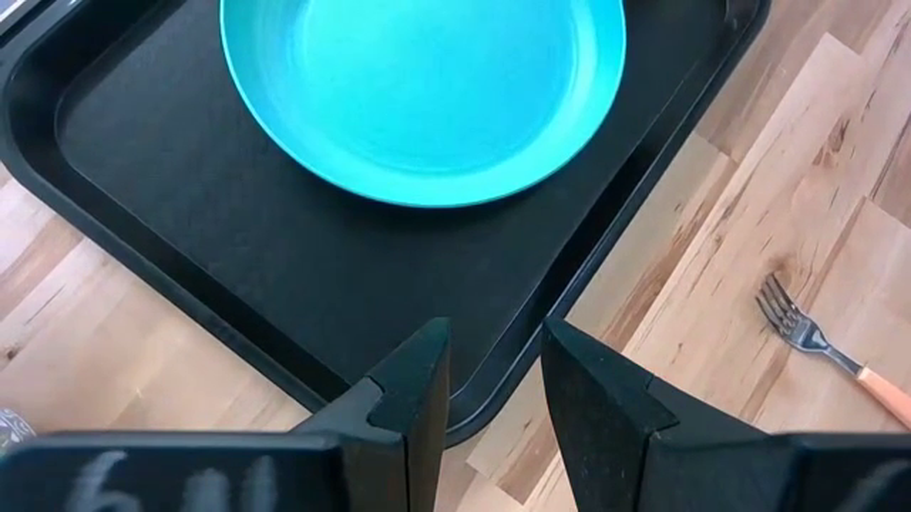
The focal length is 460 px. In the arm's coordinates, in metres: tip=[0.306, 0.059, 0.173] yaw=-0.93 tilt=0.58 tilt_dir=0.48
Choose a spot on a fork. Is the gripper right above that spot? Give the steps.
Fork: at (794, 326)
Going straight down, the gripper lands at: (446, 354)
Gap right in the picture ≈ 0.242 m
Gap up in the picture ≈ 0.018 m
Picture right, in the arm's axes = (cos(yaw), sin(yaw)) = (cos(-0.93), sin(-0.93)) = (0.598, -0.802)
Picture up, in the arm's axes = (-sin(yaw), cos(yaw)) = (0.802, 0.598)
Move = gap right × picture right + gap up × picture up = 0.242 × (0.598, -0.802) + 0.018 × (0.802, 0.598) = (0.159, -0.183) m
Goal = tip + move = (0.306, 0.059) + (0.159, -0.183) = (0.465, -0.124) m
Distance to move = √(0.159² + (-0.183)²) = 0.242 m
Lined up (within 0.02 m)? 0.242 ≥ 0.02, so no
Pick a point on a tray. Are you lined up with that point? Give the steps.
Tray: at (311, 270)
Going straight down, the gripper lands at: (446, 354)
Gap right in the picture ≈ -0.085 m
Gap up in the picture ≈ 0.051 m
Picture right, in the arm's axes = (cos(yaw), sin(yaw)) = (cos(-0.93), sin(-0.93)) = (0.598, -0.802)
Picture up, in the arm's axes = (-sin(yaw), cos(yaw)) = (0.802, 0.598)
Move = gap right × picture right + gap up × picture up = -0.085 × (0.598, -0.802) + 0.051 × (0.802, 0.598) = (-0.010, 0.099) m
Goal = tip + move = (0.306, 0.059) + (-0.010, 0.099) = (0.296, 0.158) m
Distance to move = √((-0.010)² + 0.099²) = 0.100 m
Lined up (within 0.02 m)? 0.100 ≥ 0.02, so no
